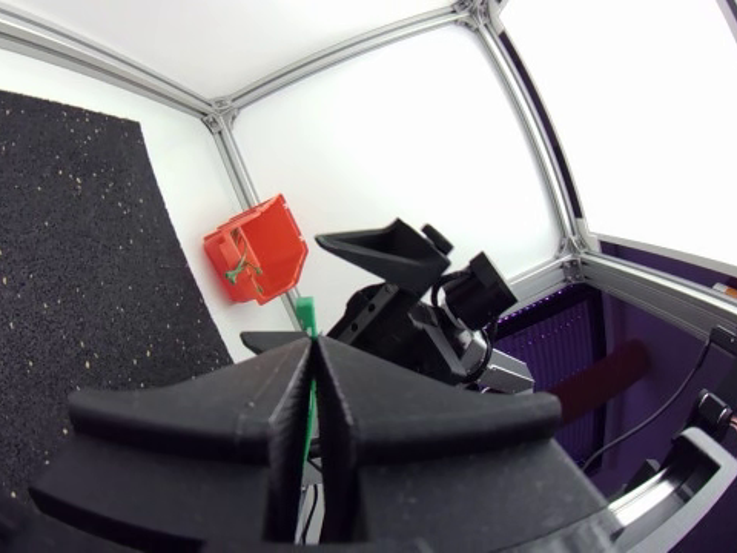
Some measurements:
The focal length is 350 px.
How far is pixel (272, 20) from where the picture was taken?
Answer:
518 mm
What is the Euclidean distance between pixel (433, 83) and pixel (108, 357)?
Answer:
868 mm
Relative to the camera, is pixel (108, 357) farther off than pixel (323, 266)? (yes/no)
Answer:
No
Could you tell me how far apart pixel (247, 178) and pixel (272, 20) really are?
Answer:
404 mm
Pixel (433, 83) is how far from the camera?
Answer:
770 mm
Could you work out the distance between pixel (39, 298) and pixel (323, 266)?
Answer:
693 mm
